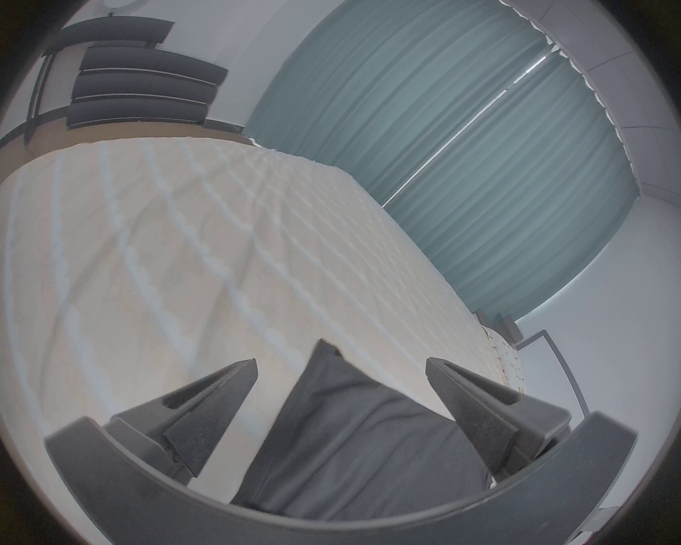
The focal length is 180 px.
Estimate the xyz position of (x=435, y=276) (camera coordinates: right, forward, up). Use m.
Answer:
(0.508, 0.920, -0.018)

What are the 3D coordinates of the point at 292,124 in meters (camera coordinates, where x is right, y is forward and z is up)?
(-0.440, 1.396, 1.384)

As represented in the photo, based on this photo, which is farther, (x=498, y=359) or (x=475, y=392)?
(x=498, y=359)

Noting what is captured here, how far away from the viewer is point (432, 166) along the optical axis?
1.162m

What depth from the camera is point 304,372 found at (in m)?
0.182

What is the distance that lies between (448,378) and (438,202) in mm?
1502

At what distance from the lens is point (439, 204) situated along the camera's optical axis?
1.258 meters

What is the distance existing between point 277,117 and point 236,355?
209.3 cm

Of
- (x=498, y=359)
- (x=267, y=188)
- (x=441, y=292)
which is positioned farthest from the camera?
(x=498, y=359)

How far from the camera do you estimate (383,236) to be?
693 mm

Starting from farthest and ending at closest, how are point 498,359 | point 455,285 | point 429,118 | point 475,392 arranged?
point 455,285 → point 429,118 → point 498,359 → point 475,392

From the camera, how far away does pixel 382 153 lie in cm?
125.2

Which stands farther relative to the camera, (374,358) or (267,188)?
(267,188)

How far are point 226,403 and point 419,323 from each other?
1.505ft

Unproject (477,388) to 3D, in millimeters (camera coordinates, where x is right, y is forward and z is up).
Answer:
(53, 53, -44)

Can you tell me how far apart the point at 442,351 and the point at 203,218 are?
1.943 feet

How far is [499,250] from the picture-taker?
3.964ft

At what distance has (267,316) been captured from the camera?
0.636 ft

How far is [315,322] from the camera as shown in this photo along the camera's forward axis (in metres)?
0.234

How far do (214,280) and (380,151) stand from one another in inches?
59.25

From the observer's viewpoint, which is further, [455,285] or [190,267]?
[455,285]

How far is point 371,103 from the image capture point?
43.41 inches

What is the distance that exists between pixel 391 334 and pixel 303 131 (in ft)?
5.921
